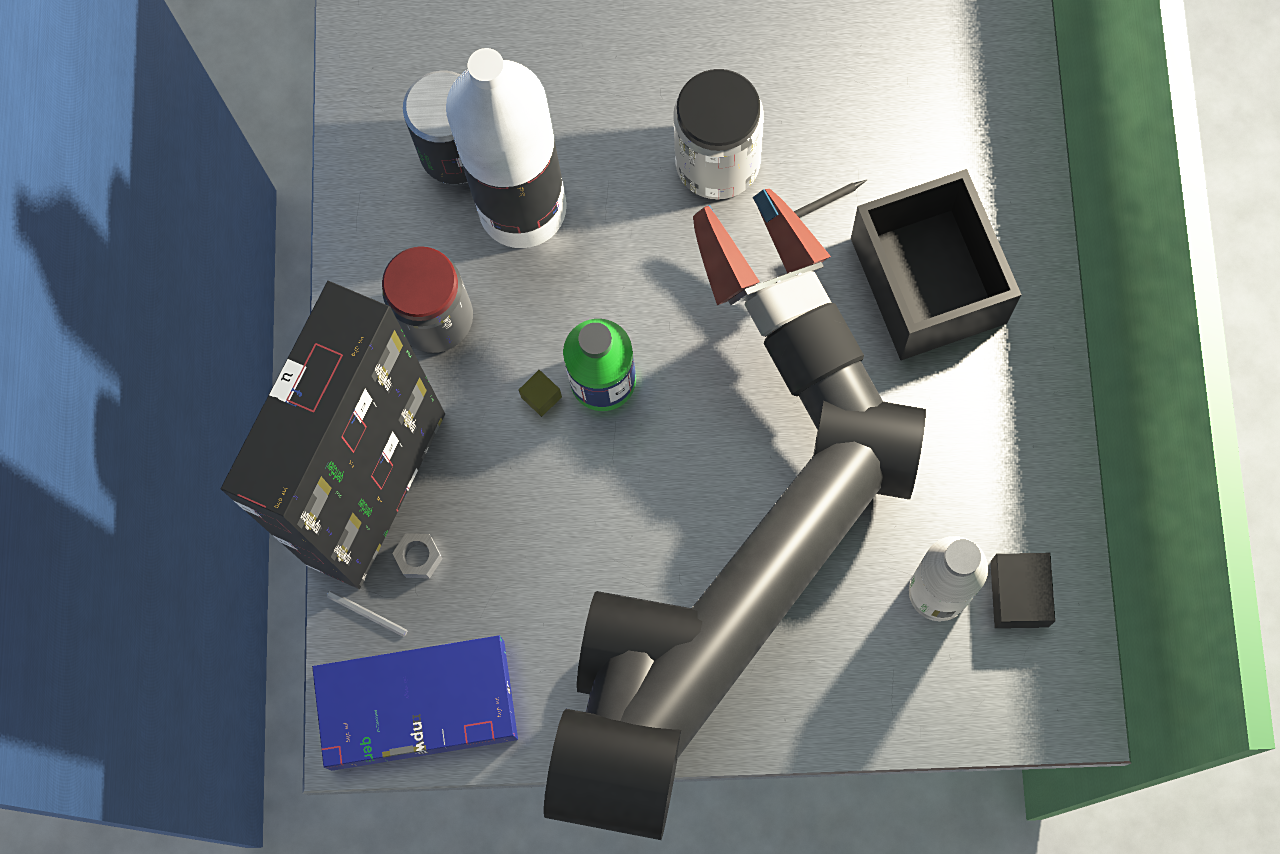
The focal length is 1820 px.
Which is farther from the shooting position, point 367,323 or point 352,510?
point 352,510

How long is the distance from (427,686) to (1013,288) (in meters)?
0.65

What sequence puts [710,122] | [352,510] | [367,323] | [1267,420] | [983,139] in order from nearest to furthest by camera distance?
[367,323] < [352,510] < [710,122] < [983,139] < [1267,420]

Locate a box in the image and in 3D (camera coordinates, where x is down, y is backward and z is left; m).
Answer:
(338, 437), at (0.008, -1.458, 0.241)

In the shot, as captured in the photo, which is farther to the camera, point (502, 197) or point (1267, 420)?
point (1267, 420)

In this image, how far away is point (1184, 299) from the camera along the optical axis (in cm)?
155.3

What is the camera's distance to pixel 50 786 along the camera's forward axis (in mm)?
1656

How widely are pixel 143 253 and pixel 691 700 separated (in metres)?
0.92

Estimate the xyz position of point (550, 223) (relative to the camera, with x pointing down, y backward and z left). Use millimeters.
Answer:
(-198, -1770, 87)

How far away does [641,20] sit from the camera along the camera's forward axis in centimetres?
185.9

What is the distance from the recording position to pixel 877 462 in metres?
1.60

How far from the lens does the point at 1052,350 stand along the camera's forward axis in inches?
68.94

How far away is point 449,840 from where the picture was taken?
243.6cm

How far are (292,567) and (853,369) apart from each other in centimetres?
116.4

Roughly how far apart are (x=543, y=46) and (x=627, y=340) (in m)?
0.37

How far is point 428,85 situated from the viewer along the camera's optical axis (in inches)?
68.00

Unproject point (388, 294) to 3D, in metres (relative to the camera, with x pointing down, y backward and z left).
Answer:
(-0.122, -1.677, 0.232)

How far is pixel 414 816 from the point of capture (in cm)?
244.6
